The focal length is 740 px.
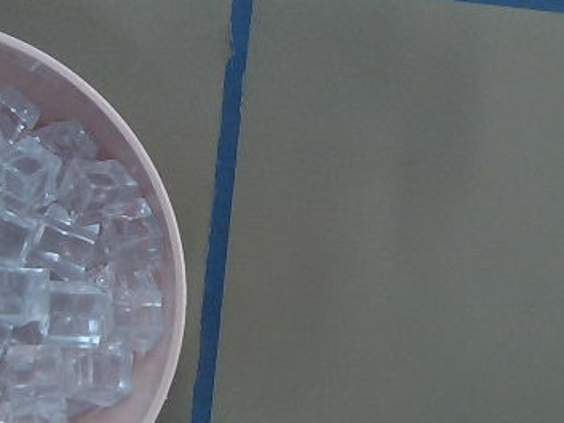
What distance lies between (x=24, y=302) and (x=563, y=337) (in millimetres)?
264

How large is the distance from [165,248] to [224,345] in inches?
3.73

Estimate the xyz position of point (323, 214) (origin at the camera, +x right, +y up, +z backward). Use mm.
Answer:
(21, -2, -373)

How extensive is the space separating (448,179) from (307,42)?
3.87 inches

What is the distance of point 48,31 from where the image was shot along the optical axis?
36.6 cm

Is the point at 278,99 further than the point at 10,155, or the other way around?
the point at 278,99

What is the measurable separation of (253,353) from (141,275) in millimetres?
84

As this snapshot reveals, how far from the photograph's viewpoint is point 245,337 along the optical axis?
368mm

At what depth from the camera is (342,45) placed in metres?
0.376

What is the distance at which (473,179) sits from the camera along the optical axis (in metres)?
0.379

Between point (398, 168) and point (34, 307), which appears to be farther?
point (398, 168)

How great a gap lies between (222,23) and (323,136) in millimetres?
75

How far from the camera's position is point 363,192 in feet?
1.229

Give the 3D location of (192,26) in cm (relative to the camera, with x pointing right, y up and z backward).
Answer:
(-4.4, 9.1, -37.1)

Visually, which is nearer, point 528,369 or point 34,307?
point 34,307

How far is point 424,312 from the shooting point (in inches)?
14.77

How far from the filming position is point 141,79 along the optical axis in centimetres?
36.8

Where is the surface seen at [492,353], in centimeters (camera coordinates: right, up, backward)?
(10.8, -7.3, -37.7)

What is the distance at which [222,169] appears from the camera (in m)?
0.370

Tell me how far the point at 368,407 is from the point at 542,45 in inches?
8.00

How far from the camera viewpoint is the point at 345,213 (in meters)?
0.374
